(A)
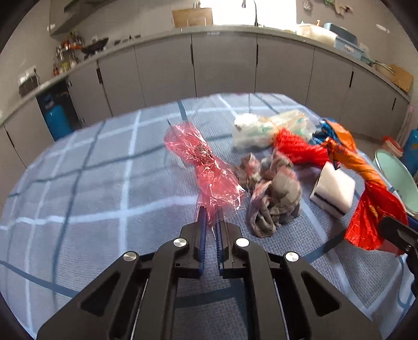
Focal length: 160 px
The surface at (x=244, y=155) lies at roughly 23 cm from the camera.
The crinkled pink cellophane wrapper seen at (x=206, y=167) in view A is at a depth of 13 cm.
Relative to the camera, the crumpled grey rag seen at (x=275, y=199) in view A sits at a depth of 13 cm.
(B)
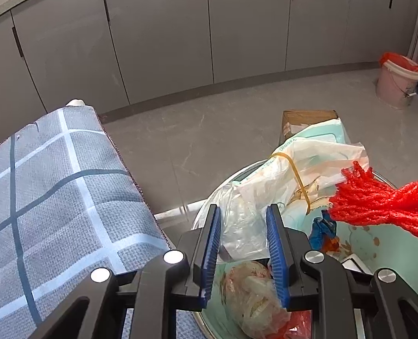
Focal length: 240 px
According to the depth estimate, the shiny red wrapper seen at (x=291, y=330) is 21 cm from the camera.
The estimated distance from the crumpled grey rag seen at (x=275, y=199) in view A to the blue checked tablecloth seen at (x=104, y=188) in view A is 21 cm.
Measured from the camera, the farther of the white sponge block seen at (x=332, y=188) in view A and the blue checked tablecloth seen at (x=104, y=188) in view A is the blue checked tablecloth.
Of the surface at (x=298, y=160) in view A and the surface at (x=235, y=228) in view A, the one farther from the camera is the surface at (x=298, y=160) in view A.
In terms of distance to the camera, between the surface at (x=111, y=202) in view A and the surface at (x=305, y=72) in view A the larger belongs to the surface at (x=305, y=72) in view A.
